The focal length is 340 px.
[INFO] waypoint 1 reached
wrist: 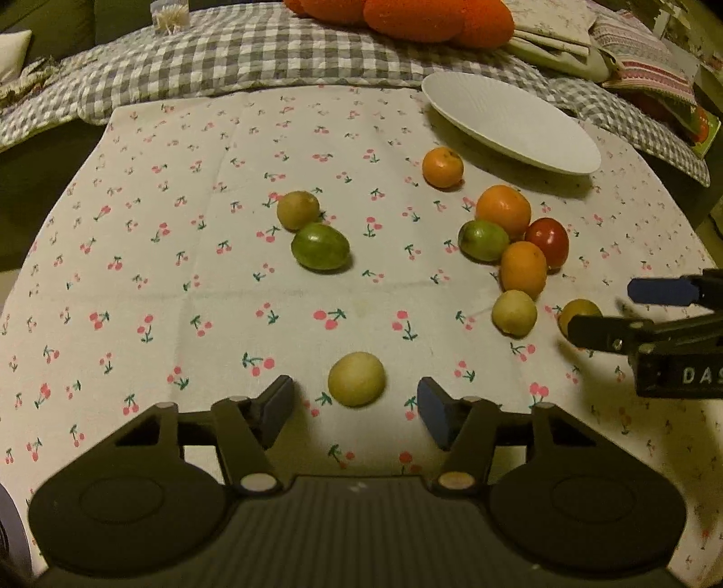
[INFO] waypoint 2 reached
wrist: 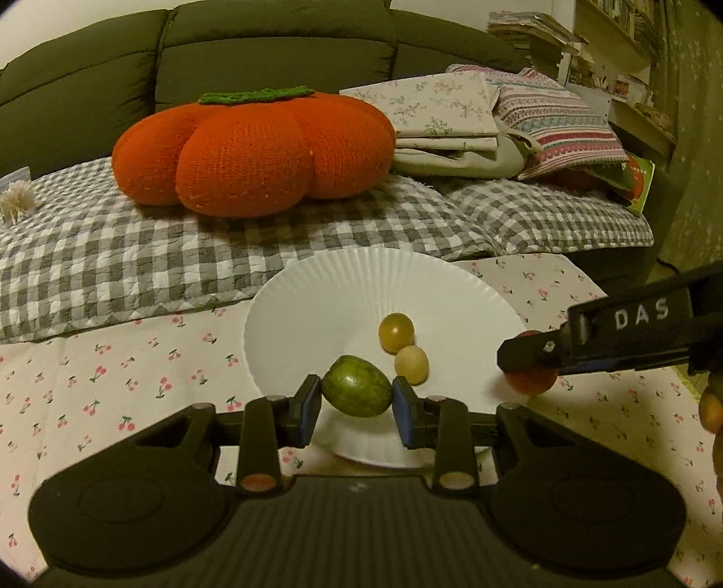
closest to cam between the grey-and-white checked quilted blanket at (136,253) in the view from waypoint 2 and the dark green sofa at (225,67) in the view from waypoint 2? the grey-and-white checked quilted blanket
